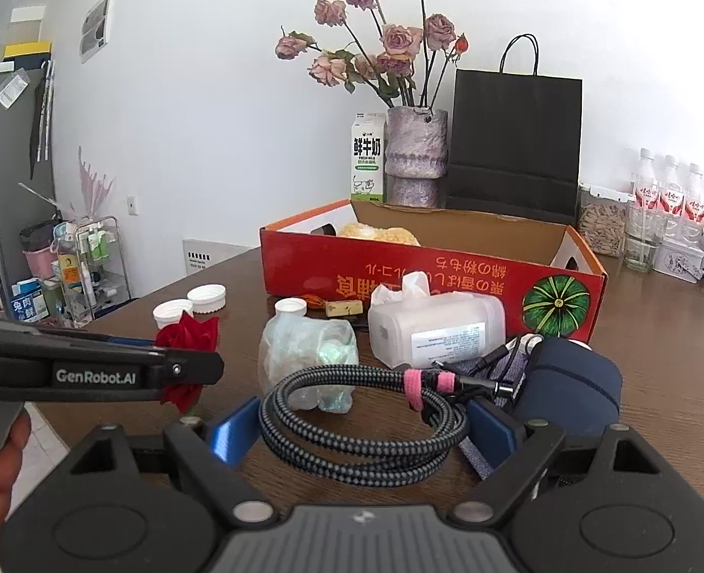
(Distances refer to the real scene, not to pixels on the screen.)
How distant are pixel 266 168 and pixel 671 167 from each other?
3.386 feet

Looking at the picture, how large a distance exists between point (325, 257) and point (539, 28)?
715 millimetres

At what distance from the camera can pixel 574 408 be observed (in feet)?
0.536

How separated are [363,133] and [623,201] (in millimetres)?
546

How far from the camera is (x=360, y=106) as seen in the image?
0.848 metres

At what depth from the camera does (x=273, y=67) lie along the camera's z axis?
92.0cm

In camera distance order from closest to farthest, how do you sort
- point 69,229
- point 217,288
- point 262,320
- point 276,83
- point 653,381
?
1. point 653,381
2. point 262,320
3. point 217,288
4. point 276,83
5. point 69,229

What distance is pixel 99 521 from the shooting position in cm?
4.2

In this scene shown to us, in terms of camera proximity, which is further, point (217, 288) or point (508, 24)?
point (508, 24)

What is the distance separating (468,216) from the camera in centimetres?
50.0

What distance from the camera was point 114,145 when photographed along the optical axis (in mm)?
1401

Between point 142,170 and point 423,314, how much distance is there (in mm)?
1523

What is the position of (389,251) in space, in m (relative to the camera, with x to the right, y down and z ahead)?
(0.032, -0.030, 0.322)

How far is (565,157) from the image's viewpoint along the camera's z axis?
0.571 meters

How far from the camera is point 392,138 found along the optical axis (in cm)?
72.8

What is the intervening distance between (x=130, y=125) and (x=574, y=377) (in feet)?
5.665

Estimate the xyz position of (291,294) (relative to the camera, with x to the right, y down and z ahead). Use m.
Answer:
(-0.062, 0.008, 0.384)

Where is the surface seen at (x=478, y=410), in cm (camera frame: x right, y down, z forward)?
(4.3, 4.2, 11.8)

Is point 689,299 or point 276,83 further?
point 276,83

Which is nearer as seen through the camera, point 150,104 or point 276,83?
point 276,83

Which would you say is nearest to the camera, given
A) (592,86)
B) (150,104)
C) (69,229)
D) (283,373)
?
(283,373)

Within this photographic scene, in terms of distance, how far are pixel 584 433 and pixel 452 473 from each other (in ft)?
0.237

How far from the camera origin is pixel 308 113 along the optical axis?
3.021ft
